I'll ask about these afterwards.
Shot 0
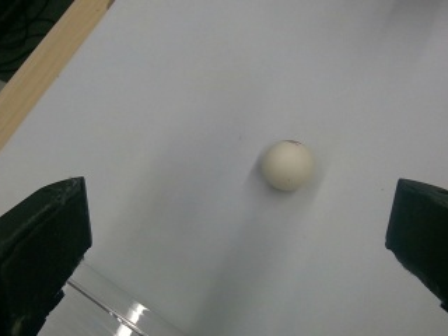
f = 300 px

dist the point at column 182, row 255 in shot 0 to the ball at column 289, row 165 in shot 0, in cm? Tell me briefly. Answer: The distance is about 11.6 cm.
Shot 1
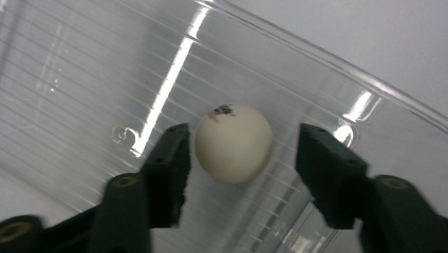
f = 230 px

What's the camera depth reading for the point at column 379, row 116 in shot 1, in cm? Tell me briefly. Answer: About 13.4 cm.
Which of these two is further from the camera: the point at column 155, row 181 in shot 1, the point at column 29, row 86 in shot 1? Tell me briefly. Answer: The point at column 29, row 86 in shot 1 is further.
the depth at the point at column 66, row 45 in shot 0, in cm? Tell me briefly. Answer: Roughly 39.9 cm from the viewpoint.
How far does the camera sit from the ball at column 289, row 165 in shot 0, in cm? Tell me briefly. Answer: I'd estimate 23.1 cm.
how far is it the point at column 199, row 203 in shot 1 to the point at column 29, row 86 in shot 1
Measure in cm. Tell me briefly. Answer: Around 14.6 cm.
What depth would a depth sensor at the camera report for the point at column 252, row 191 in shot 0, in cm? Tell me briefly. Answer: Approximately 26.7 cm.
